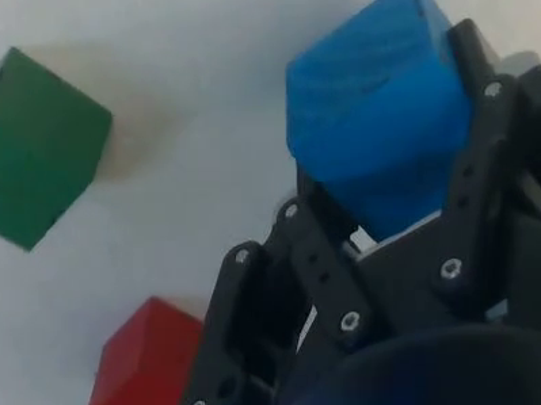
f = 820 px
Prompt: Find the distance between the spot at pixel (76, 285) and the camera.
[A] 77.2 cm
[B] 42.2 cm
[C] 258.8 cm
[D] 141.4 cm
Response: [B]

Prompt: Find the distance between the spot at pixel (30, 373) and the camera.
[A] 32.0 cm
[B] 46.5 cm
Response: [B]

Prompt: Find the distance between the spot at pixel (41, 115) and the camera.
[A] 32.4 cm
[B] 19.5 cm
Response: [A]

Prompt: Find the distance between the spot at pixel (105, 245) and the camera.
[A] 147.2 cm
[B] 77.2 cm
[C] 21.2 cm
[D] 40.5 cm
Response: [D]

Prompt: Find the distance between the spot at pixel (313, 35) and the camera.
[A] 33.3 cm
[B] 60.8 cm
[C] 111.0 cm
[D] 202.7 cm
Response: [A]

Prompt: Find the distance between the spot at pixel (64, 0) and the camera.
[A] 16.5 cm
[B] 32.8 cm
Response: [B]

